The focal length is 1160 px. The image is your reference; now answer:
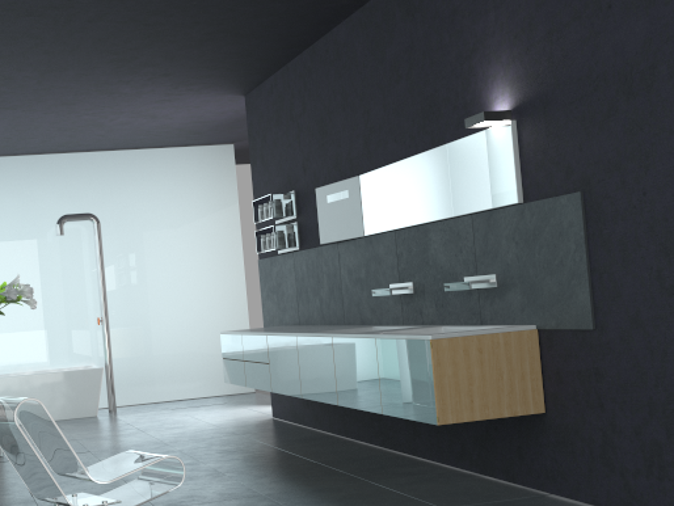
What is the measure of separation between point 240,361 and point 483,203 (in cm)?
446

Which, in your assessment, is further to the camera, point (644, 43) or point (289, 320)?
point (289, 320)

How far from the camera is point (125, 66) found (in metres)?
11.3

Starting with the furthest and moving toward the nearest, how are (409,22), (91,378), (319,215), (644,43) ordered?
(91,378), (319,215), (409,22), (644,43)

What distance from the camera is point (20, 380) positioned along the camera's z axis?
15.2m

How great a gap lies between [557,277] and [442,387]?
97cm

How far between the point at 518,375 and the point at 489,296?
797 millimetres

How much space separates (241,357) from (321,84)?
2.84 metres

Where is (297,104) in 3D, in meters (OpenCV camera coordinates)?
(-0.41, -1.50, 11.83)

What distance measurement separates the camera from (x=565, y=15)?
6966 mm

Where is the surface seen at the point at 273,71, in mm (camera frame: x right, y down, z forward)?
(-678, -1920, 12349)

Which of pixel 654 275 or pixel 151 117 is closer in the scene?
pixel 654 275

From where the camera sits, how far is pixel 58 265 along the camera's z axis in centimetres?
1659

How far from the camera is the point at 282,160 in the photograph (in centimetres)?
1243

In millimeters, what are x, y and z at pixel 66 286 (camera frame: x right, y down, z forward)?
(-3928, 483, 16597)

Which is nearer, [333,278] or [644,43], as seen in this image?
[644,43]

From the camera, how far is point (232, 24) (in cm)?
1006

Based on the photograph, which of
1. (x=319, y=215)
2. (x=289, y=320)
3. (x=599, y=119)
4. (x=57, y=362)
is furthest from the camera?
(x=57, y=362)

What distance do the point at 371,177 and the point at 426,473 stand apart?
2.62 metres

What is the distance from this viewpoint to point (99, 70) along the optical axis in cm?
1135

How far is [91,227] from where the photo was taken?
16771mm

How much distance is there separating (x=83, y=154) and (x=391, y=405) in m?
10.1

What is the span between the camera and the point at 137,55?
10885mm
